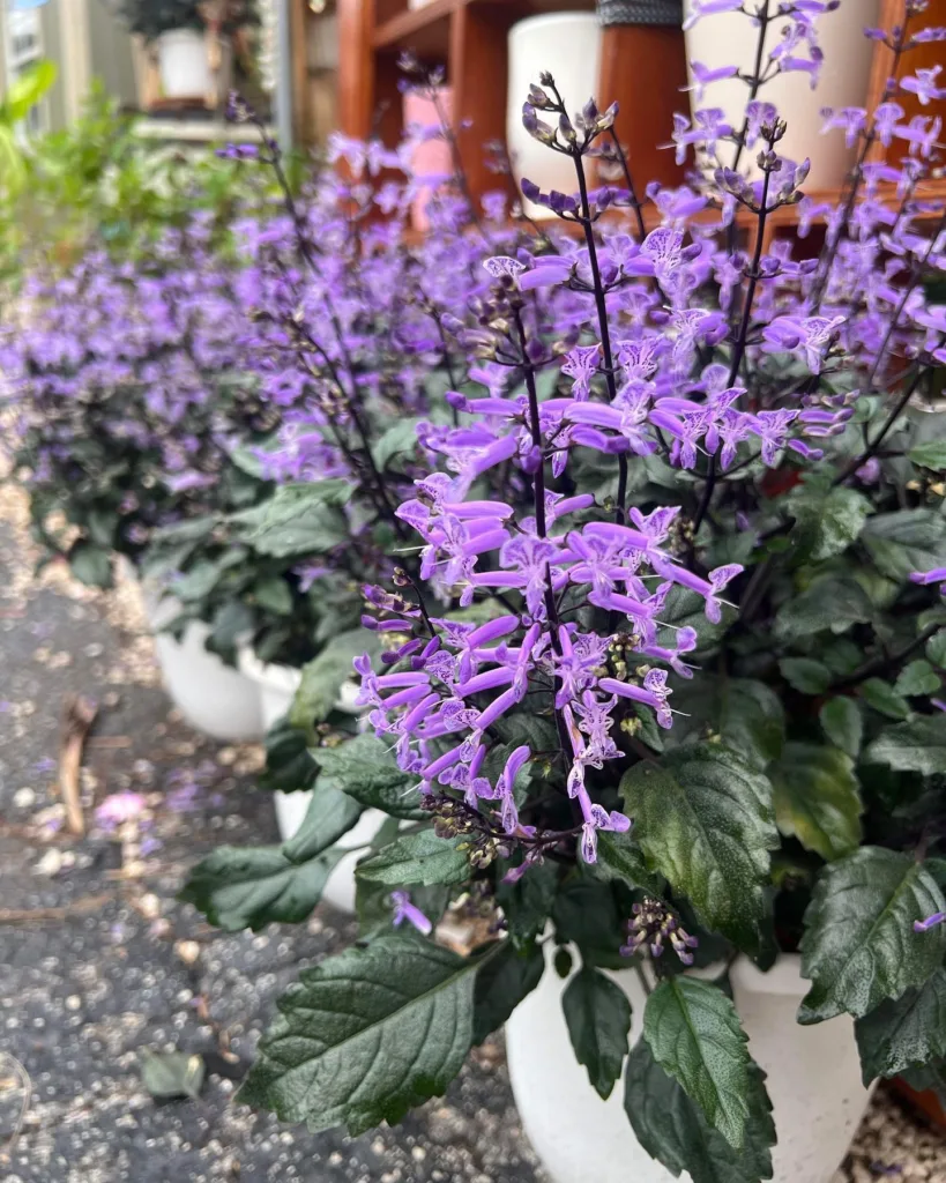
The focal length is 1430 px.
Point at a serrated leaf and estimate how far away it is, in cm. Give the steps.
Location: (365, 1035)
Endpoints: (254, 1106), (496, 950)
Size in pixels = √((496 − 254)² + (1106 − 950)²) = 288 px
Real size ≈ 8.5 cm
Depth = focal length × real size ÷ size in pixels = 1430 × 8.5 ÷ 288 = 42.2 cm
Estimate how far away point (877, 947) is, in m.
0.410
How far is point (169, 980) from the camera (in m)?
0.623
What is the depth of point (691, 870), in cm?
39.0
